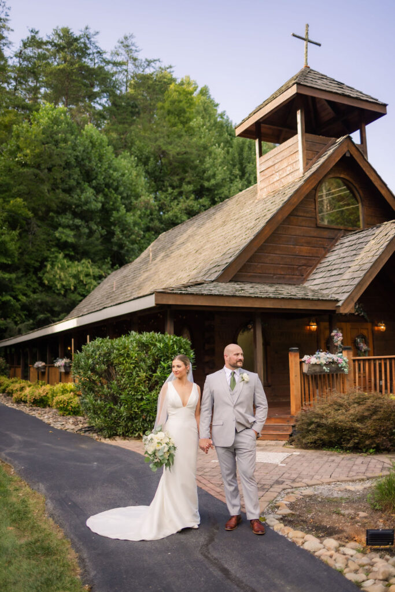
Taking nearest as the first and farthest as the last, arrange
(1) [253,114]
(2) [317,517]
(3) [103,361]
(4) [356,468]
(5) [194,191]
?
(2) [317,517] → (4) [356,468] → (3) [103,361] → (1) [253,114] → (5) [194,191]

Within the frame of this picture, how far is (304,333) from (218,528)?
32.7 feet

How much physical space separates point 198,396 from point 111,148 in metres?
31.3

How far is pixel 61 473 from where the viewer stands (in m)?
7.70

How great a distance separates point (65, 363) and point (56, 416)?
3465 millimetres

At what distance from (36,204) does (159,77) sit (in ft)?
82.9

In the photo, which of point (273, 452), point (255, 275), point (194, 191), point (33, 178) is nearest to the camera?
point (273, 452)

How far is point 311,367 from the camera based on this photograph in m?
10.6

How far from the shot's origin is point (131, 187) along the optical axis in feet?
113

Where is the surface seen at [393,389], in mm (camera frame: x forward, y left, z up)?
(10867, -4035, -1922)

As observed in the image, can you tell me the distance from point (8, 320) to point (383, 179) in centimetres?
2020

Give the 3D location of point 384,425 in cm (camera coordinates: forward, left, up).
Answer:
(891, -316, -219)

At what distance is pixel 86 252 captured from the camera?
31.7 meters

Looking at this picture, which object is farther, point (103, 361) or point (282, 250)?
point (282, 250)

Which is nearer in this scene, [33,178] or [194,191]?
[33,178]

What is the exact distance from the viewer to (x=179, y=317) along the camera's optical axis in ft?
48.1

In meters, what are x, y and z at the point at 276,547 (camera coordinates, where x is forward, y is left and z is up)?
(4.82, -0.72, -2.30)

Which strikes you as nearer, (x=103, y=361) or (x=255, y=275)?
(x=103, y=361)

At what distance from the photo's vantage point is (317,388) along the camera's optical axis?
426 inches

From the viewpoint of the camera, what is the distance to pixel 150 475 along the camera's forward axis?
295 inches

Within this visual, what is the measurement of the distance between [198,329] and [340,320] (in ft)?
13.2

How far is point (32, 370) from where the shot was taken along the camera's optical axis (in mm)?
24016

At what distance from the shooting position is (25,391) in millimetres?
18359
